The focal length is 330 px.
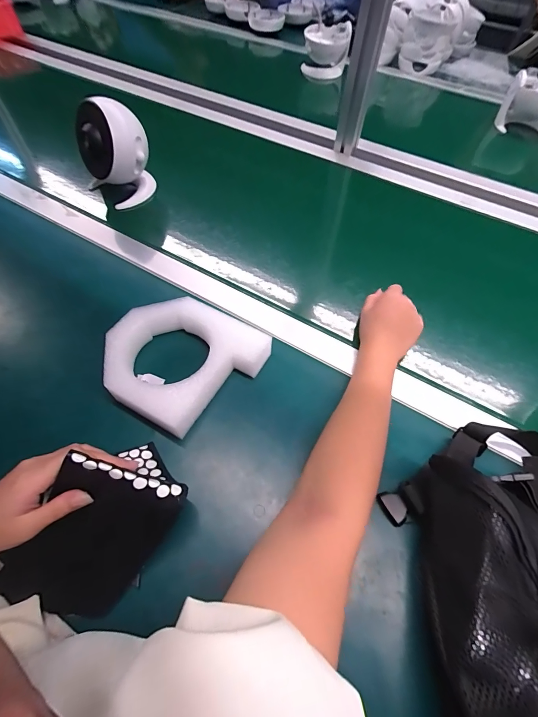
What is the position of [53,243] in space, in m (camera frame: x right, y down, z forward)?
(-0.369, -0.195, 0.561)

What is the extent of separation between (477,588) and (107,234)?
65.5cm

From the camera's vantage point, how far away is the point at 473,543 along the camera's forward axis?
0.930 feet

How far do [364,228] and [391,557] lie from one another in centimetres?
70.0

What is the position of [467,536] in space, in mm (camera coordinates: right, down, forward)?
(175, 157, 290)

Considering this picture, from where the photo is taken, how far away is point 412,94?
104.0 cm

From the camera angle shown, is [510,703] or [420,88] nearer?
[510,703]

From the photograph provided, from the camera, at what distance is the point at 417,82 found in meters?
1.004

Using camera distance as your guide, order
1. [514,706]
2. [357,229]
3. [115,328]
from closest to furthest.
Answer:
[514,706]
[115,328]
[357,229]

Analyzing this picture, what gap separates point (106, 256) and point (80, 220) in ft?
0.315

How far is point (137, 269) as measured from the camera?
510mm

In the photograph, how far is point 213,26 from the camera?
1191 millimetres

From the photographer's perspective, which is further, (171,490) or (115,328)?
(115,328)

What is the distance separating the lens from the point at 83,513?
268 mm

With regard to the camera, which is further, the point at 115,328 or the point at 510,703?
the point at 115,328

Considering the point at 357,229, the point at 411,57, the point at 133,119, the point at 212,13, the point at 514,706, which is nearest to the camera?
the point at 514,706

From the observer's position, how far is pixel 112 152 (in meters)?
0.532

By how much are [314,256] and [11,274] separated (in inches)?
26.45

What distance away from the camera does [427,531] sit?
1.029 ft

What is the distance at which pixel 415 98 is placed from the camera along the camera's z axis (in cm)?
104.9

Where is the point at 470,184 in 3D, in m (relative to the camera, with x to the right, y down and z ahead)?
(0.402, -0.347, 0.659)

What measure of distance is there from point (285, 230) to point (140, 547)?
0.795 metres

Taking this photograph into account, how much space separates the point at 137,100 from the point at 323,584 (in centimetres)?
112.4
